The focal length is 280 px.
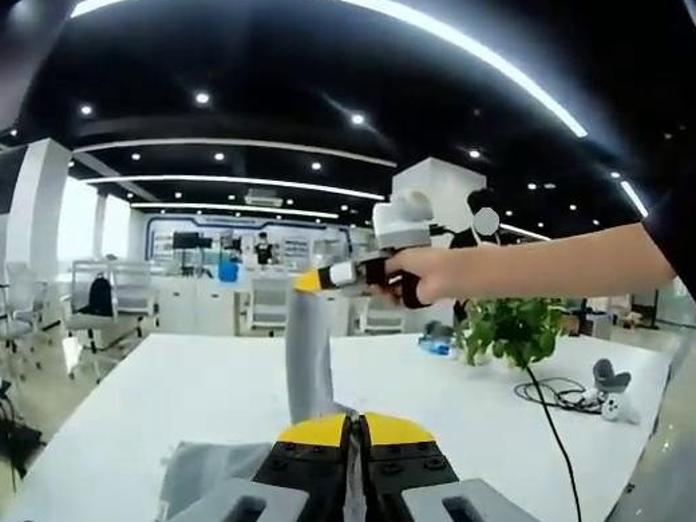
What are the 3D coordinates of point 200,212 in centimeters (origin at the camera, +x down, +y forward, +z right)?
(-118.9, 591.8, -345.0)

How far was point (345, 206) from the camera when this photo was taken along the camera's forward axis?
5893mm

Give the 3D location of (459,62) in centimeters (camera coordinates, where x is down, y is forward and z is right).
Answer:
(-196.2, 209.0, 102.6)

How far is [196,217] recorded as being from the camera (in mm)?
5871

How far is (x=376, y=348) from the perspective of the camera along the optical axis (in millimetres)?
1108

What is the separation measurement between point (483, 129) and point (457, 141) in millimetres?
471

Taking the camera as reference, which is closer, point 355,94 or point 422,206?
point 422,206

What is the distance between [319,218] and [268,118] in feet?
9.180

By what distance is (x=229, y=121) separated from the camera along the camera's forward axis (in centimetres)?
326.3

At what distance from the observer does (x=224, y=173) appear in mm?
5006

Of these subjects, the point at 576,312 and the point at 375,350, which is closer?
the point at 375,350

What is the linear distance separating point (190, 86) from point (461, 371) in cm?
364.9

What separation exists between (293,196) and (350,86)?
3303mm

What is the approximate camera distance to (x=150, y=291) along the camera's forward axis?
232.2cm

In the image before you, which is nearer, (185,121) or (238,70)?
(238,70)

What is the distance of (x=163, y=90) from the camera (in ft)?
7.773

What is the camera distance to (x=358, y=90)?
2766mm

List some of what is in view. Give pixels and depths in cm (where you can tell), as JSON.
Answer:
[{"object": "white bench", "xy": [483, 422], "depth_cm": 51.4}, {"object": "grey towel", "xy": [307, 362]}]
